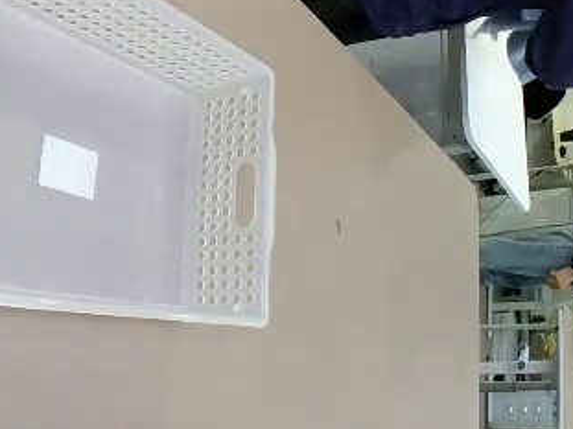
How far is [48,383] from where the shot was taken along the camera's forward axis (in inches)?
16.33

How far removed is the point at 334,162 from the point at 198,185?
259 millimetres

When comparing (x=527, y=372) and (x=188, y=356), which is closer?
(x=188, y=356)

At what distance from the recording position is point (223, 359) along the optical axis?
22.54 inches

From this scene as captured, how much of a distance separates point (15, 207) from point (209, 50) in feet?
0.626

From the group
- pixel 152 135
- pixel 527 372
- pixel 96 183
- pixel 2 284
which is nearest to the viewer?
pixel 2 284

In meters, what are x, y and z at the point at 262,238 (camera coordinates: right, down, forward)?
(-0.019, 0.018, 0.515)

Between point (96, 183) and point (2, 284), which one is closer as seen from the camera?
point (2, 284)

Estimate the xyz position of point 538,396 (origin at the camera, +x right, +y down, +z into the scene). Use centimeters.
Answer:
(116.6, 85.4, 288.0)

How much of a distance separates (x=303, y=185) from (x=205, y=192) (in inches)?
7.20

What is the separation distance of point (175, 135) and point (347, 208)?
301 mm

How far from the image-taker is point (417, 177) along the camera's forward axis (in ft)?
3.304

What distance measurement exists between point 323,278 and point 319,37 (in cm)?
28.4

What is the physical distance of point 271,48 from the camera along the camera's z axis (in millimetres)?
689

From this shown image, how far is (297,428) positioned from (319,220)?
22.7cm

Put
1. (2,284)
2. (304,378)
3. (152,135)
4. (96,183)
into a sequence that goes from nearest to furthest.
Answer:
(2,284), (96,183), (152,135), (304,378)

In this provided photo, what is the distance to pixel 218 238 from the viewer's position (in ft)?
1.765

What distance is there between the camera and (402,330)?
0.902 m

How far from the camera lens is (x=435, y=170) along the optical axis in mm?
1074

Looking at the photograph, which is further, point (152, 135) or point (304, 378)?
point (304, 378)

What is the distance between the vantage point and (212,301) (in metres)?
0.532

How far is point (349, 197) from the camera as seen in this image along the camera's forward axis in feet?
2.644

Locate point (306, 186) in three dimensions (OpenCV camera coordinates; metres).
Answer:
(0.021, -0.030, 0.725)
